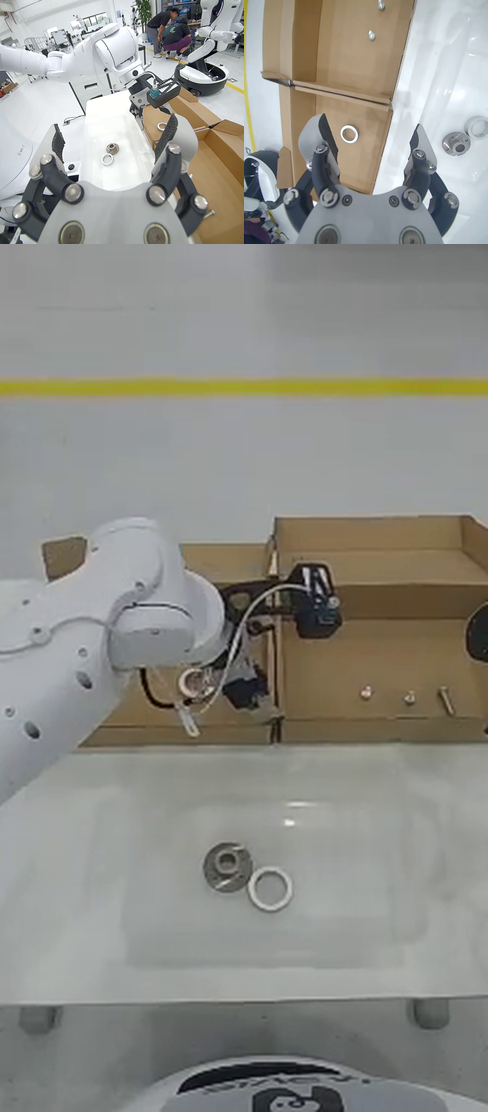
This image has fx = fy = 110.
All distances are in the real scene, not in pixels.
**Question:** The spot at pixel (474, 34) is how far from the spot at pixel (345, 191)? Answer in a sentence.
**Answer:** The straight-line distance between the spot at pixel (345, 191) and the spot at pixel (474, 34) is 31.7 centimetres.

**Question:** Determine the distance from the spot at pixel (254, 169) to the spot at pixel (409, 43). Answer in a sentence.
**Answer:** The segment joining the spot at pixel (254, 169) and the spot at pixel (409, 43) has a length of 193.0 centimetres.

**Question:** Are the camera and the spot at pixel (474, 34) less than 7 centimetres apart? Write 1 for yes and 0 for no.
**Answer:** 0

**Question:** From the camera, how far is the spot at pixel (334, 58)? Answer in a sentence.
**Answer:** Looking through the camera, the spot at pixel (334, 58) is about 26.3 centimetres away.

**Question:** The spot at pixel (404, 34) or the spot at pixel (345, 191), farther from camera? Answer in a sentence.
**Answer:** Comparing the spot at pixel (345, 191) and the spot at pixel (404, 34), the more distant object is the spot at pixel (404, 34).

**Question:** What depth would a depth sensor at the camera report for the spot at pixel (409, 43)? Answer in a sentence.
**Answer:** The spot at pixel (409, 43) appears at a camera distance of 21.2 centimetres.

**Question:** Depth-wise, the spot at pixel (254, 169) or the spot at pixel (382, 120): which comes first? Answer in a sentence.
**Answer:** Of the spot at pixel (254, 169) and the spot at pixel (382, 120), the lower depth value goes to the spot at pixel (382, 120).

